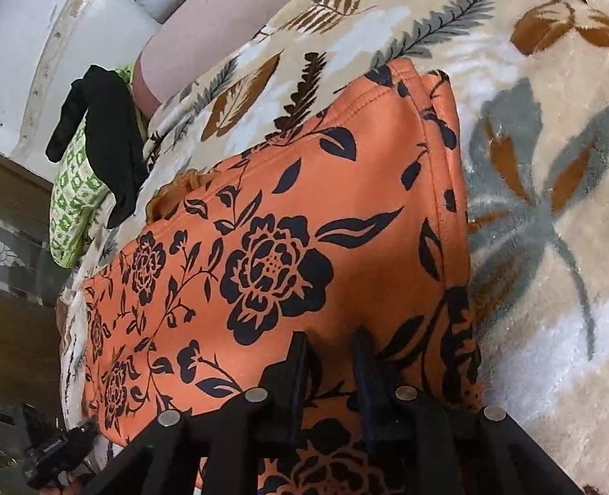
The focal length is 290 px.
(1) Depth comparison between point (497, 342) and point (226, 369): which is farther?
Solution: point (226, 369)
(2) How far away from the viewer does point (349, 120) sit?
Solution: 5.7 inches
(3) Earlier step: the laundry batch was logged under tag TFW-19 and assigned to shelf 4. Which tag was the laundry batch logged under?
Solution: Tag TFW-19
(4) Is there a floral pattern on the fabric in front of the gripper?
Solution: Yes, there is
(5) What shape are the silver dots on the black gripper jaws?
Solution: Round
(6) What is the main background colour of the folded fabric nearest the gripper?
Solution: Orange
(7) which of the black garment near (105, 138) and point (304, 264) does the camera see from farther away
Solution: the black garment near (105, 138)
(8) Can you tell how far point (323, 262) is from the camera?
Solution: 5.1 inches
